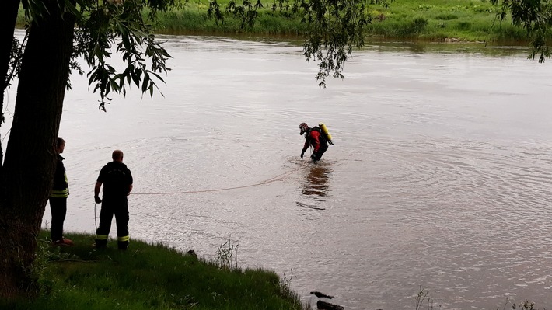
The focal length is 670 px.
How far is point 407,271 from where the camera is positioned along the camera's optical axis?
11344mm

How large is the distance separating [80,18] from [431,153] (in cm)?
1720

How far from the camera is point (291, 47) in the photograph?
184ft

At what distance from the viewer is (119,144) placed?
2116 centimetres

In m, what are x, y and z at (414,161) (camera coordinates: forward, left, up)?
(20.03, -4.16, -0.19)

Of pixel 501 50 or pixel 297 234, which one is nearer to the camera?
pixel 297 234

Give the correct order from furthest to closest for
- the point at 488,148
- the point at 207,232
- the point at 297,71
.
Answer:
the point at 297,71, the point at 488,148, the point at 207,232

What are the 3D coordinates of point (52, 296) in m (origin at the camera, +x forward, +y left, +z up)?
(6.80, 2.28, -1.45)

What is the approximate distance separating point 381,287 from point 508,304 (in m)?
1.92

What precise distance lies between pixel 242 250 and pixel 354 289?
247 cm

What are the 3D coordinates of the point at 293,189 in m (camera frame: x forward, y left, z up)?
(16.75, -0.44, -0.86)

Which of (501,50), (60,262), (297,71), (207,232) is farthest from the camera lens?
(501,50)

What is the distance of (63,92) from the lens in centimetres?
707

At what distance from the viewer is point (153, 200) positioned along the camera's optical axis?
1541cm

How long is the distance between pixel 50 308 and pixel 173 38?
55.7 metres

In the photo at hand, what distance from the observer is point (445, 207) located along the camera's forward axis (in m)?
15.5

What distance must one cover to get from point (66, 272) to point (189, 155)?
12059 millimetres

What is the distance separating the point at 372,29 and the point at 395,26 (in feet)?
12.8

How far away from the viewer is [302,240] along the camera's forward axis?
12.8 meters

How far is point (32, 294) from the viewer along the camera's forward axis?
677 cm

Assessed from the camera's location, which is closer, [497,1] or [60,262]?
[60,262]

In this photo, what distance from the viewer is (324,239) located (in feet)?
42.3
